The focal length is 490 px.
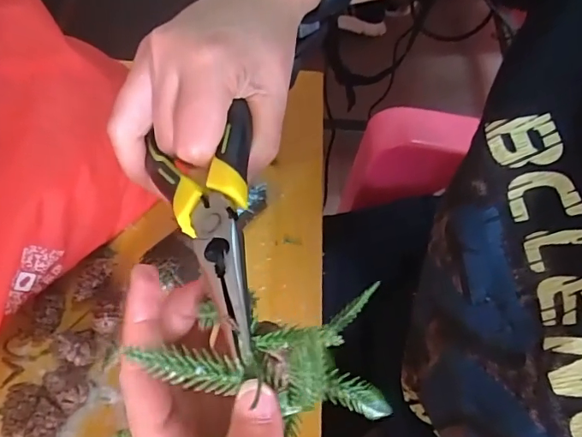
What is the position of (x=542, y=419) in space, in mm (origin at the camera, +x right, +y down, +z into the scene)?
(100, 80, 198)

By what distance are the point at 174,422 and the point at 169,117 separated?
0.128 m

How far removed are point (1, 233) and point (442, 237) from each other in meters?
0.261

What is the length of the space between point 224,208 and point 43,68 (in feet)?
0.800

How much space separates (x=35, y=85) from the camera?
0.349 meters

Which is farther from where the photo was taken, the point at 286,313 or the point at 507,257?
the point at 286,313

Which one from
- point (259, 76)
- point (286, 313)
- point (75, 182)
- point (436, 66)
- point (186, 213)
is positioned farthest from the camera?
point (436, 66)

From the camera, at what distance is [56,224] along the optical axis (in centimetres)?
32.8

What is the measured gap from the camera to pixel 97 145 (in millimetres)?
360

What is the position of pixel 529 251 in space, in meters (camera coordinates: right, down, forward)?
(0.108, 0.015, 0.226)

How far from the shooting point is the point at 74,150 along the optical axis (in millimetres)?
346

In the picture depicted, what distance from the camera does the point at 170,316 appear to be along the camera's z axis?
0.696 feet

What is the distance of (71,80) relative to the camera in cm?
36.3

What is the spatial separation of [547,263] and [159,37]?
0.198 metres

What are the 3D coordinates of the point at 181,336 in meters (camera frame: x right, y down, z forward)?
(-0.048, 0.051, 0.213)

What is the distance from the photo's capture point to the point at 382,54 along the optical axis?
0.815m

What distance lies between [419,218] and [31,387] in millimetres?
397

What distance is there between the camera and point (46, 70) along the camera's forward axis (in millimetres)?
355

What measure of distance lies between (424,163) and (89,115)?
0.309m

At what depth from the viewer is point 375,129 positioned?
50.1 cm

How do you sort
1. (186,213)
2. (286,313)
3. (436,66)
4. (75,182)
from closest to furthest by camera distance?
1. (186,213)
2. (75,182)
3. (286,313)
4. (436,66)

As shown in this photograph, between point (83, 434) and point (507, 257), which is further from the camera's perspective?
point (83, 434)

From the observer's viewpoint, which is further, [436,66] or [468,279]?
[436,66]
